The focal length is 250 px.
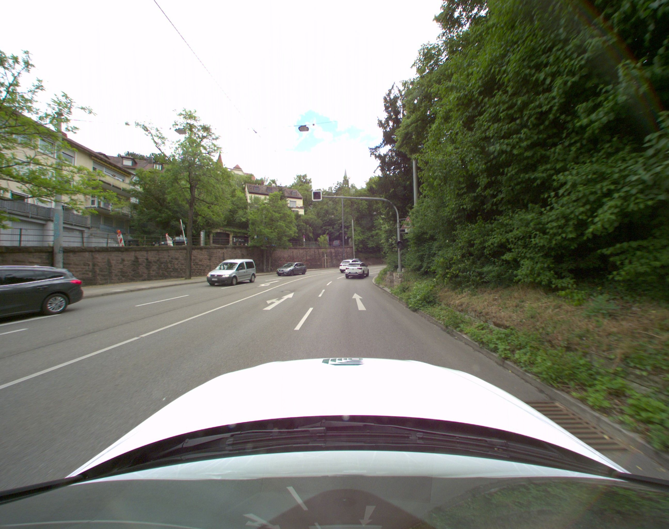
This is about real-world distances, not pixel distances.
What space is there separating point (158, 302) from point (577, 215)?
12824 millimetres

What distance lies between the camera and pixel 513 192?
17.7ft

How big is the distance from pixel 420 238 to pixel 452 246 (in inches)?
147

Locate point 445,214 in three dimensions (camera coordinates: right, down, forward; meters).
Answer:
(3.43, -1.54, 8.09)

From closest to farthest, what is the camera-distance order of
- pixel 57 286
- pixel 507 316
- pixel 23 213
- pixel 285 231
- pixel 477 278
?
pixel 507 316, pixel 477 278, pixel 57 286, pixel 23 213, pixel 285 231

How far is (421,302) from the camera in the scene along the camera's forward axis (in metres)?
8.06

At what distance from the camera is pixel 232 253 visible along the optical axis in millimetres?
29936

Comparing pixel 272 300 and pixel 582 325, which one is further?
pixel 272 300

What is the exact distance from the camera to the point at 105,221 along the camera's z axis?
2920 cm

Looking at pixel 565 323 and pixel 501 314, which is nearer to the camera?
pixel 565 323

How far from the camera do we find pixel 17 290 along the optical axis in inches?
265

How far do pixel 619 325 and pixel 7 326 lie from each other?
39.9 ft

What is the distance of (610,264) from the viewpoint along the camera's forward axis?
11.7 ft

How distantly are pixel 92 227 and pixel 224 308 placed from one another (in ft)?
100

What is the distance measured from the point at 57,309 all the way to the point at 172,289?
6.76 metres

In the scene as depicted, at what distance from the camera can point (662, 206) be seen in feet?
10.1

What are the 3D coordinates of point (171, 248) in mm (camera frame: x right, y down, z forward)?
(-14751, -1258, 22043)

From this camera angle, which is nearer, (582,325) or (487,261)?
(582,325)

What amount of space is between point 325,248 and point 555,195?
3961cm

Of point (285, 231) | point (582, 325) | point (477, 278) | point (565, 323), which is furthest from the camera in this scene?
point (285, 231)

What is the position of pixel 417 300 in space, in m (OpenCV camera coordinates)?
(2.56, 1.20, 8.15)

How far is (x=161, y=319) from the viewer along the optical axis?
23.1 feet

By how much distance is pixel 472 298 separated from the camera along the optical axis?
618 cm
